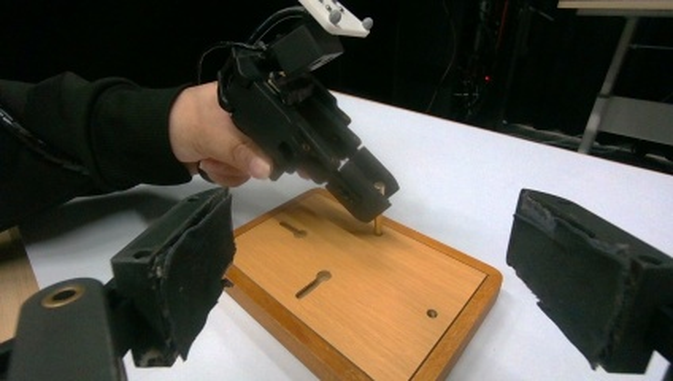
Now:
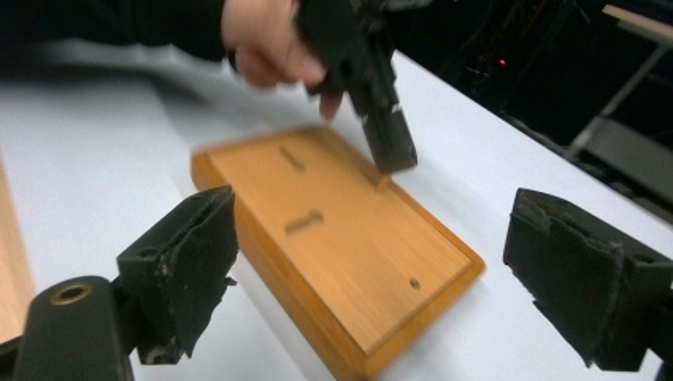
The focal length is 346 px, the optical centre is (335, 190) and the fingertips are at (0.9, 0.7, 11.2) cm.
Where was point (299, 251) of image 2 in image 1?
[312, 312]
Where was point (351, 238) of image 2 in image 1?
[360, 286]
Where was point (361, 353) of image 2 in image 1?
out of view
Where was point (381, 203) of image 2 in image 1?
[383, 244]
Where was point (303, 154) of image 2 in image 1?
[301, 220]
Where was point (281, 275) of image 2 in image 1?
[300, 340]
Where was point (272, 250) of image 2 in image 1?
[288, 319]
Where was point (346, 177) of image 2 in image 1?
[345, 229]
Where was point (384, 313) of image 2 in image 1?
[407, 352]
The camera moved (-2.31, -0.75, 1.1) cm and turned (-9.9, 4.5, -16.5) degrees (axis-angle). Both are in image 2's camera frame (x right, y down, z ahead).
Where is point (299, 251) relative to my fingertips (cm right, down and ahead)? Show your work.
In image 1: (312, 312)
Lens distortion: small
With the camera's turn undone = (312, 312) rotated by (9.9, -4.5, 16.5) degrees = (262, 235)
Parallax in x = 262 - 299 = -37 px
Pixels from centre = 262 - 335 = -73 px
Depth = (focal length * move right - pixels from centre * move ahead) / parallax = (346 * (-2.31) - (-73) * 1.1) / (-37) = (-799.26 - (-80.3)) / (-37) = -718.96 / (-37) = 19.4 cm
Right of the camera = (x - centre x) * depth / focal length = (299 - 335) * 19.4 / 346 = -2.0 cm
Down from the camera = (y - centre y) * depth / focal length = (251 - 190) * 19.4 / 346 = 3.4 cm
Offset = (right, down, depth) - fingertips = (-2.0, 3.4, 19.4) - (0.9, 0.7, 11.2) = (-2.9, 2.7, 8.2) cm
Between the fingers? no
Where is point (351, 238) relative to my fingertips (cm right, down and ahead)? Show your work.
In image 1: (360, 286)
Lens distortion: small
With the camera's turn undone = (360, 286) rotated by (9.9, -4.5, 16.5) degrees = (314, 224)
Parallax in x = 314 - 351 = -37 px
Pixels from centre = 314 - 335 = -21 px
Depth = (focal length * move right - pixels from centre * move ahead) / parallax = (346 * (-2.31) - (-21) * 1.1) / (-37) = (-799.26 - (-23.1)) / (-37) = -776.16 / (-37) = 21.0 cm
Right of the camera = (x - centre x) * depth / focal length = (351 - 335) * 21.0 / 346 = 1.0 cm
Down from the camera = (y - centre y) * depth / focal length = (238 - 190) * 21.0 / 346 = 2.9 cm
Offset = (right, down, depth) - fingertips = (1.0, 2.9, 21.0) - (0.9, 0.7, 11.2) = (0.1, 2.2, 9.8) cm
Between the fingers? no
